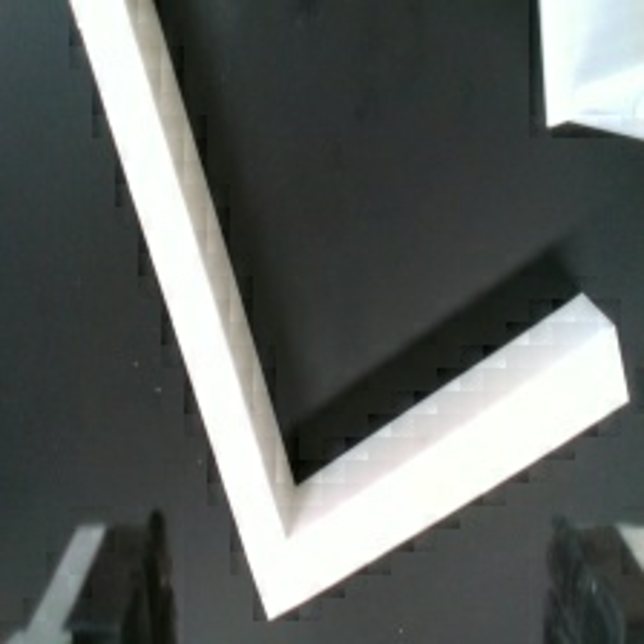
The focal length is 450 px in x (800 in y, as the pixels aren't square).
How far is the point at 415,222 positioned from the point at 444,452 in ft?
0.203

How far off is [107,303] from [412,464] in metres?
0.159

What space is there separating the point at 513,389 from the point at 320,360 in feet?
0.297

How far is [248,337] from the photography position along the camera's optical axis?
0.226m

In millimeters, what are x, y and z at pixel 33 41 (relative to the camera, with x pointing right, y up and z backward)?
(-139, 74, -216)

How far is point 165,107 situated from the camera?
196 mm

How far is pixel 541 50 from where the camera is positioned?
0.660 feet

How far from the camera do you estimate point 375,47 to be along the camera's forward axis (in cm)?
20.6

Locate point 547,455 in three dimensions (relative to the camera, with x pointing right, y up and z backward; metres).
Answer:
(0.111, -0.039, -0.230)

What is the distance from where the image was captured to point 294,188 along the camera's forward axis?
21.8 cm

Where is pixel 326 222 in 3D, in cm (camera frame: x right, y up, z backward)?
(0.0, 2.6, -22.0)

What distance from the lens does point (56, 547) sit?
260 mm

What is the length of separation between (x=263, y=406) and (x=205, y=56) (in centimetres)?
9.8

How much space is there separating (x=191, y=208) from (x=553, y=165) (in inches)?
6.42

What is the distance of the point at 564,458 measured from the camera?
9.03 inches

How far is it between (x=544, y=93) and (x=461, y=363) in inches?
3.10

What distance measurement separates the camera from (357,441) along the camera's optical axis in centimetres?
23.6

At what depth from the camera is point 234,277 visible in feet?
0.744
